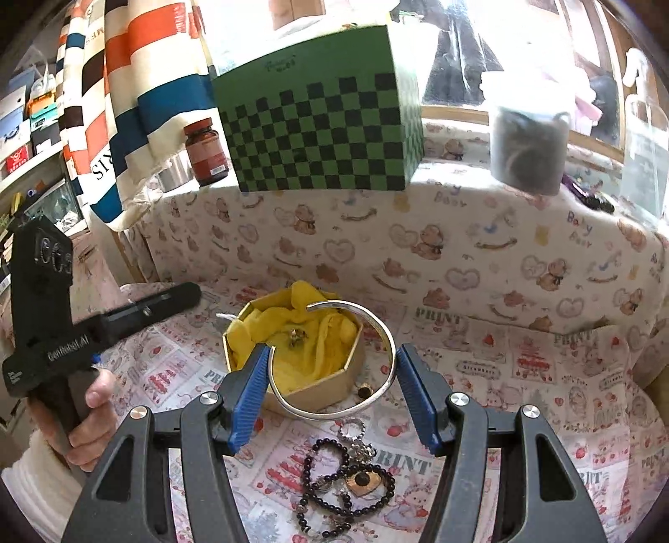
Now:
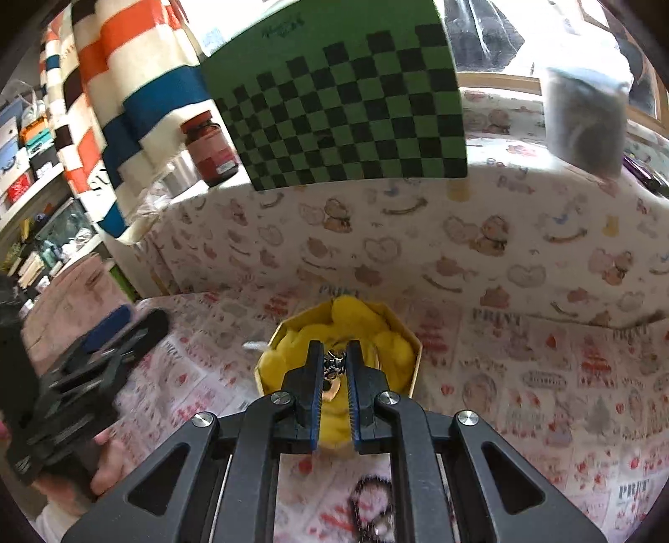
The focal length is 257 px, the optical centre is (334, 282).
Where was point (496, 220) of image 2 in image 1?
[432, 228]
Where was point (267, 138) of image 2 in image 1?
[257, 149]
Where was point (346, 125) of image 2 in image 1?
[316, 146]
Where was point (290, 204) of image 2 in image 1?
[268, 206]
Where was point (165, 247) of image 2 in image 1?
[151, 238]
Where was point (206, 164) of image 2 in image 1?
[201, 166]
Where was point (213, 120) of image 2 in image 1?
[213, 127]
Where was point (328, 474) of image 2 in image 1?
[276, 433]
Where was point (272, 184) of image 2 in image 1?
[255, 187]
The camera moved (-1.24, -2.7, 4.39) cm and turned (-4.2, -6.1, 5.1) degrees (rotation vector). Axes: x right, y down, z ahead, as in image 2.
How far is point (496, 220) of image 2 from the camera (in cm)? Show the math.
Same point in image 1: (432, 228)
Lens distortion: too large to triangulate
Estimated depth ≈ 15.6 cm
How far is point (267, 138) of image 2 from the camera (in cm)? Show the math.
Same point in image 1: (257, 149)
Lens distortion: too large to triangulate
Estimated depth ≈ 16.3 cm
